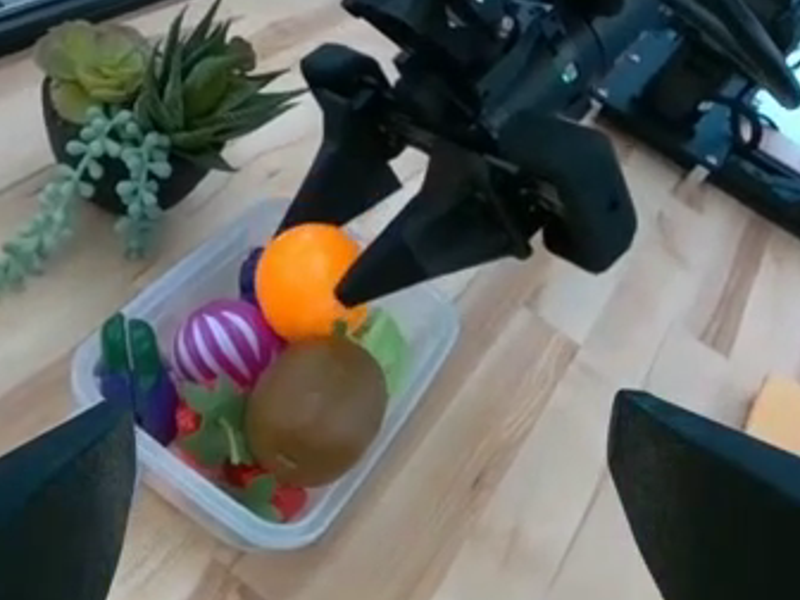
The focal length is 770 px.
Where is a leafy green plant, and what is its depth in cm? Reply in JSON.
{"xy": [91, 58], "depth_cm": 39.9}
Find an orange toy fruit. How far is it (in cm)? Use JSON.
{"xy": [308, 253], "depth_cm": 33.1}
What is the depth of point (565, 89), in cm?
32.7
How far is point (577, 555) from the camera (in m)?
0.379
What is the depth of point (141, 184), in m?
0.384
